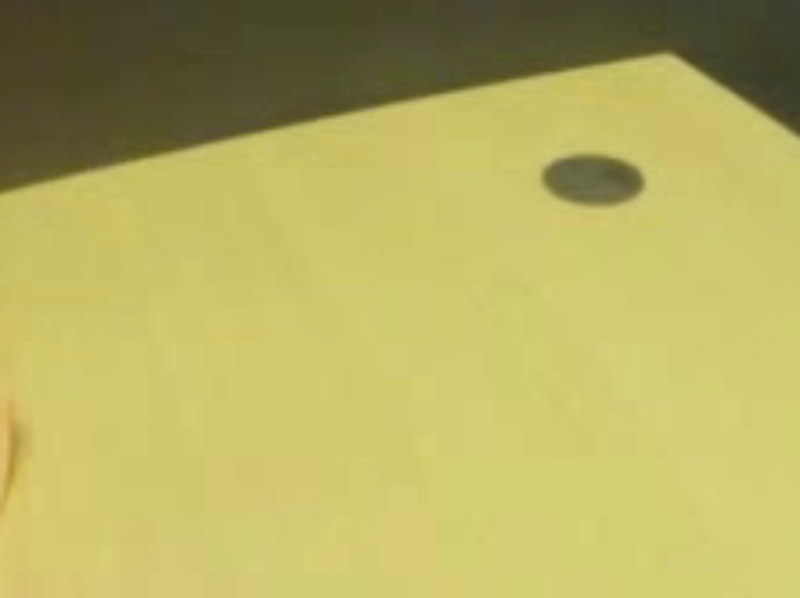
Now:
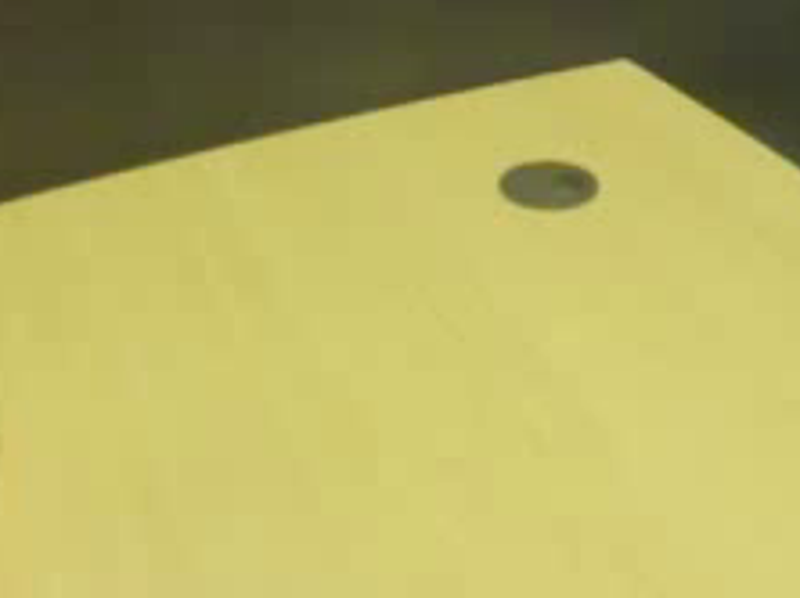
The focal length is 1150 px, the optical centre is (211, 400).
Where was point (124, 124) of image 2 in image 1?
[161, 106]
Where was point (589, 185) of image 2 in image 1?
[634, 180]
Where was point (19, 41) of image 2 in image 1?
[58, 20]
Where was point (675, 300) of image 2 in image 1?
[719, 301]
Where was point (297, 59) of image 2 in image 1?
[338, 44]
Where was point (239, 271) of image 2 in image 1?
[277, 260]
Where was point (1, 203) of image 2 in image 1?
[35, 184]
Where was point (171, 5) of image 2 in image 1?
out of view
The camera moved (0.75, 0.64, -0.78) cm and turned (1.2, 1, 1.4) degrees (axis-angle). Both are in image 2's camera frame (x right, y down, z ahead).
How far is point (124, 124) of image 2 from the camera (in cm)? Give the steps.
Same point in image 1: (161, 106)
Lens distortion: too large to triangulate
Depth by eye ≈ 68.9 cm
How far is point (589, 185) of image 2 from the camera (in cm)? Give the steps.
Same point in image 1: (634, 180)
Lens distortion: too large to triangulate
Depth by eye ≈ 60.1 cm
